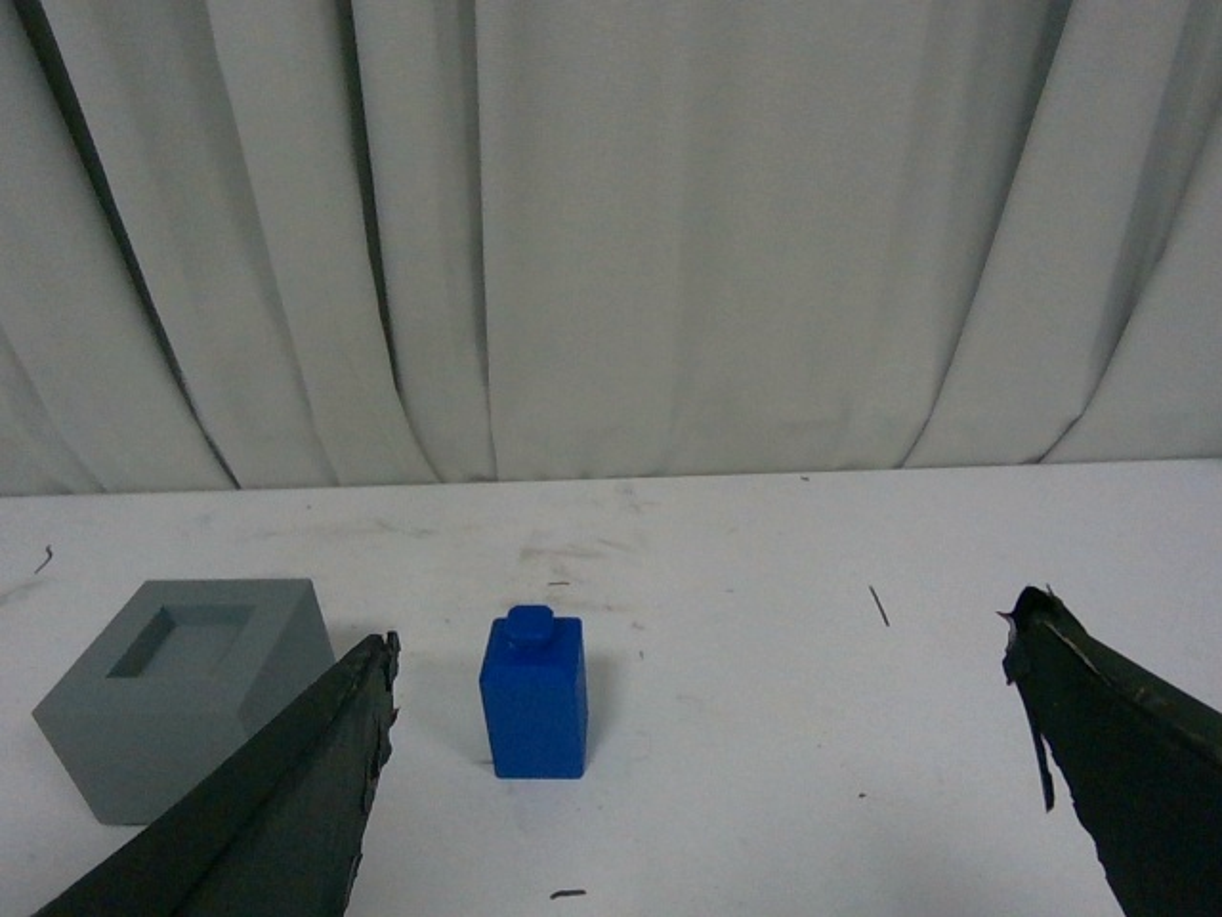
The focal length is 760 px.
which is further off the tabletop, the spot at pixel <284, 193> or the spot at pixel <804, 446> the spot at pixel <284, 193>
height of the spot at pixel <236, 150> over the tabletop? around 10.6in
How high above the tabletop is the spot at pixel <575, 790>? around 0.0in
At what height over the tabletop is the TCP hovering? around 10.3in
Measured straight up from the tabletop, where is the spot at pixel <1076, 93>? around 11.4in
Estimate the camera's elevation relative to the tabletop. around 13.1in
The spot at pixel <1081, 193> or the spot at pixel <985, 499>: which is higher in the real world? the spot at pixel <1081, 193>
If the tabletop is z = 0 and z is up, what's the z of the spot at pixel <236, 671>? around 3.1in
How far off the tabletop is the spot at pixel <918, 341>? around 5.0in
